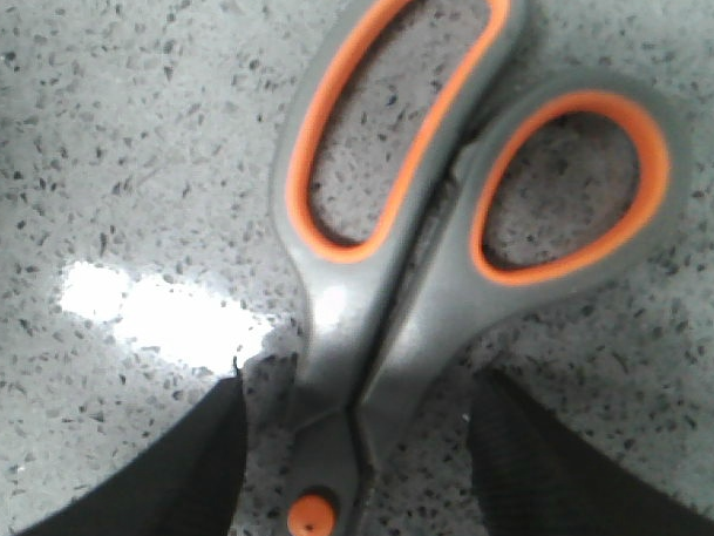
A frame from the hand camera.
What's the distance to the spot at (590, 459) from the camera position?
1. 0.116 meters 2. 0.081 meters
2
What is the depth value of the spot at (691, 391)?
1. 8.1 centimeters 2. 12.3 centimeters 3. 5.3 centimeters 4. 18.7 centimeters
2
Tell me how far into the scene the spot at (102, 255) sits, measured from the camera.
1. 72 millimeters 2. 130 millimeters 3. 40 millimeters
2
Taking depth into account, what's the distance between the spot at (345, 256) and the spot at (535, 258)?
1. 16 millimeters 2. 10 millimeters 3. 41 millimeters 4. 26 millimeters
3
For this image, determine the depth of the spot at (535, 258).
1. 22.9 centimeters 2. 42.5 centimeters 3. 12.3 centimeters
3
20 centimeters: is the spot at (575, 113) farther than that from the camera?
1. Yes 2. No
2
